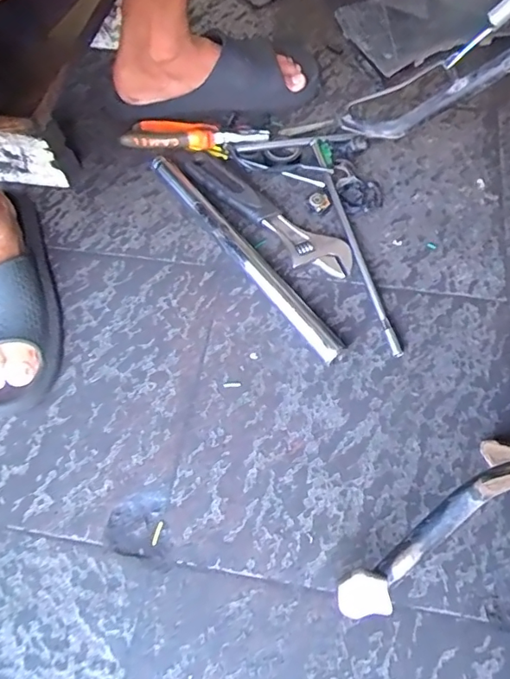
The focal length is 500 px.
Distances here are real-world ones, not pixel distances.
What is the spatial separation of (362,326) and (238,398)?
0.482ft

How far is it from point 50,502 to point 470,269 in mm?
475

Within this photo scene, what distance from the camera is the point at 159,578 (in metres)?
0.415

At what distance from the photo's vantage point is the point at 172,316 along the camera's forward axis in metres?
0.530

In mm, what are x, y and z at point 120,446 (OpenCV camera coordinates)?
(-125, 99, 467)

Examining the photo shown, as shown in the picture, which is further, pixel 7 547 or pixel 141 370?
pixel 141 370

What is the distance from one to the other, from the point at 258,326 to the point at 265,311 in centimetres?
1.9

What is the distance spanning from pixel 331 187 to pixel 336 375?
0.747ft

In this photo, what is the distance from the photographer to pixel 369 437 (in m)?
0.461

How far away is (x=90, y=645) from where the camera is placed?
0.395 metres

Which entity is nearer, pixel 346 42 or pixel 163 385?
pixel 163 385

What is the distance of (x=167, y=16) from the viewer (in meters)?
0.567

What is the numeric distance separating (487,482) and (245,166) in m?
0.437

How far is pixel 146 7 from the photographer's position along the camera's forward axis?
21.64 inches

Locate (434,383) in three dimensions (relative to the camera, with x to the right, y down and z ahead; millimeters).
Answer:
(172, 42, 482)

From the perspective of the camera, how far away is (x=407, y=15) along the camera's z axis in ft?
2.384

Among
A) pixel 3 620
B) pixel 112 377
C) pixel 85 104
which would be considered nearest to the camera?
pixel 3 620

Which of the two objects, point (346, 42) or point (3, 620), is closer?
point (3, 620)

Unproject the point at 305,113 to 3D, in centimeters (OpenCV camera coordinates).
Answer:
(6.6, -29.6, 65.9)

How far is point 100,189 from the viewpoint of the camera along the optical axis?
615 mm

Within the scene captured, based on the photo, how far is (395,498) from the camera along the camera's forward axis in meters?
0.434

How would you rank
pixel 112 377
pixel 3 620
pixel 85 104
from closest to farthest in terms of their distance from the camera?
1. pixel 3 620
2. pixel 112 377
3. pixel 85 104

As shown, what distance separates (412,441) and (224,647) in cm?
23.2
